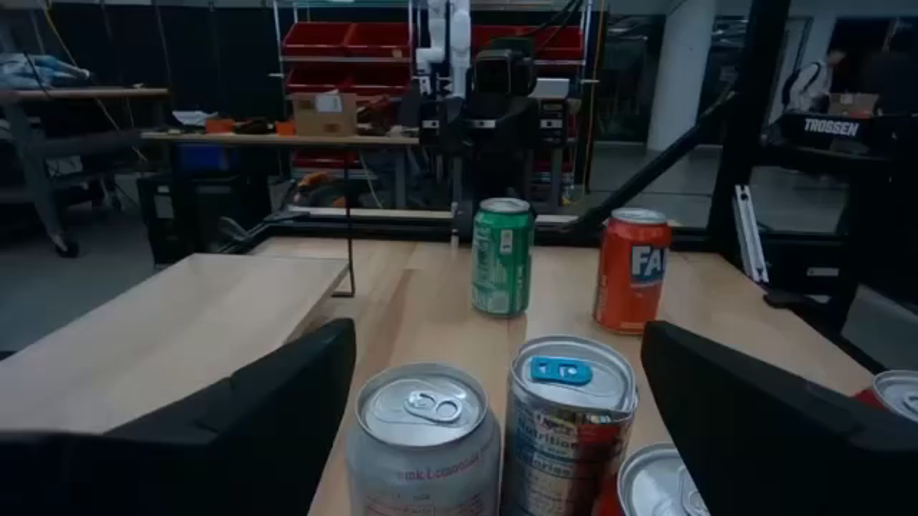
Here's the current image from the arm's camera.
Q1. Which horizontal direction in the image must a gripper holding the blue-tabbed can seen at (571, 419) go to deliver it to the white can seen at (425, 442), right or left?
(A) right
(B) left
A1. (B)

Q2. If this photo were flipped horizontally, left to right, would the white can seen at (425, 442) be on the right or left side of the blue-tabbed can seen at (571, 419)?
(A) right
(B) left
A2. (A)

